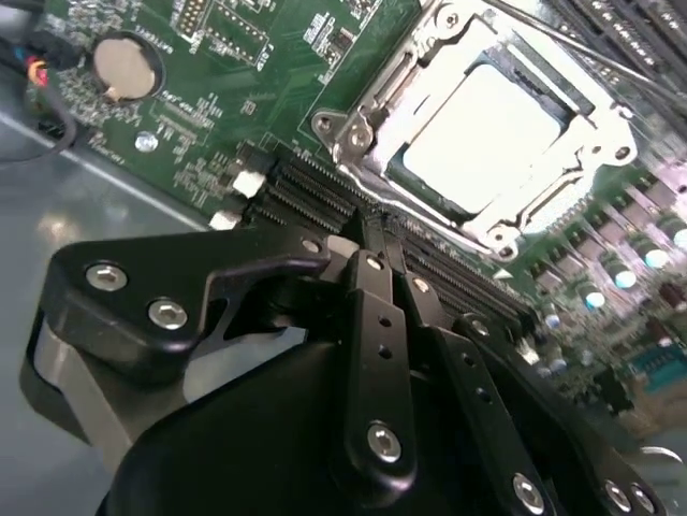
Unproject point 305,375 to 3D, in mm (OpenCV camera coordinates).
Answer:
(-7, 22, 77)

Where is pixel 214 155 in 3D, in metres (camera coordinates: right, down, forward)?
(-0.049, -0.039, 0.165)

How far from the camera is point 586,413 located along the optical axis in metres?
0.230

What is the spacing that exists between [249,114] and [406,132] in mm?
57

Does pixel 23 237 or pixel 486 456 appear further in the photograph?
pixel 23 237

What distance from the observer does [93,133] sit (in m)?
0.162

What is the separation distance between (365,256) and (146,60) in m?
0.099

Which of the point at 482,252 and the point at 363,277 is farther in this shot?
the point at 482,252

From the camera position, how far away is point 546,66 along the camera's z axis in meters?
0.137

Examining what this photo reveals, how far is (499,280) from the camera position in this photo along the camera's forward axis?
192 millimetres

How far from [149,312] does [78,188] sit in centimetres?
11.5

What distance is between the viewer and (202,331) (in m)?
0.072

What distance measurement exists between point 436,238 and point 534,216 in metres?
0.039

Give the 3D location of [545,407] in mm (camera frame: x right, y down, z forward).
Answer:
(45, 34, 94)

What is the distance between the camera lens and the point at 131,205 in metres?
0.165

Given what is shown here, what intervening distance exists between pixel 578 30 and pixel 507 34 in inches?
0.87

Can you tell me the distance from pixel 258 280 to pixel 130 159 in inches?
4.18

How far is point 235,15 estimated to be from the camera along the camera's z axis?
136 millimetres

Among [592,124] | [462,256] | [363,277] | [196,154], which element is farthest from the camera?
[462,256]

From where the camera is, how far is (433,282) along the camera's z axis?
0.630 ft

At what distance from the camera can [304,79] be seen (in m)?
0.146

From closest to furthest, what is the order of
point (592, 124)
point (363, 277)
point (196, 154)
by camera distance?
point (363, 277) < point (592, 124) < point (196, 154)

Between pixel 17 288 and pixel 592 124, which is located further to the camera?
pixel 17 288
